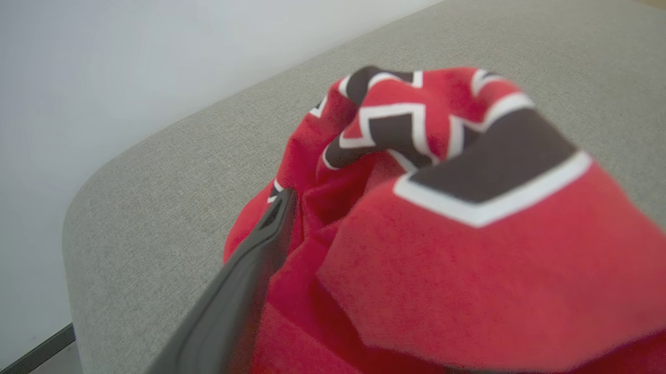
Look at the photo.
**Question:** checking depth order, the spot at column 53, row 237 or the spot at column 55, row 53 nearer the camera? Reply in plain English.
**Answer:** The spot at column 55, row 53 is the nearer one.

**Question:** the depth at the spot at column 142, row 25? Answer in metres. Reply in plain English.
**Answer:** Estimated at 0.263 m.

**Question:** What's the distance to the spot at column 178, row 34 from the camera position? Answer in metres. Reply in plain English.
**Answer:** 0.290 m, roughly.

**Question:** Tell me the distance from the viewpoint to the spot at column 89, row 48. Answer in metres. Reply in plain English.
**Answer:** 0.249 m or so.

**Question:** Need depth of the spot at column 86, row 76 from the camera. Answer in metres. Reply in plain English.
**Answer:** 0.266 m.

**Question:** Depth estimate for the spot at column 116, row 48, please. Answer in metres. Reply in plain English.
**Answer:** It's 0.264 m away.

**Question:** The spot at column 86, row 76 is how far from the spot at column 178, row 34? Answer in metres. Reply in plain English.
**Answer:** 0.107 m or so.

